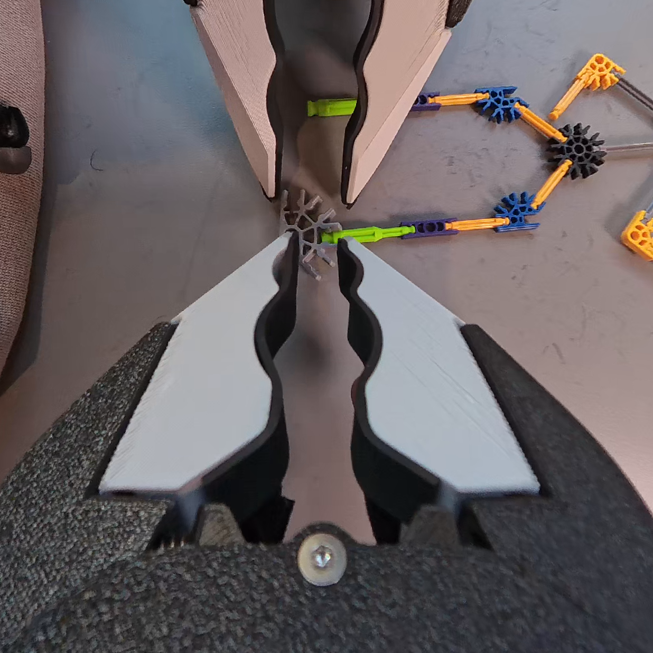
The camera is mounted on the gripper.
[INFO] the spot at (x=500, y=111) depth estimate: 17 centimetres.
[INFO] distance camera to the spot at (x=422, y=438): 7 centimetres.
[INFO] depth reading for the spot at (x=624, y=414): 17 centimetres.
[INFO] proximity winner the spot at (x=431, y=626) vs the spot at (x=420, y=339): The spot at (x=431, y=626).
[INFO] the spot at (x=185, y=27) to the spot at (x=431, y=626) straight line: 21 centimetres.
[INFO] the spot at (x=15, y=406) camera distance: 16 centimetres.
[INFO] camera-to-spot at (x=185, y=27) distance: 16 centimetres.
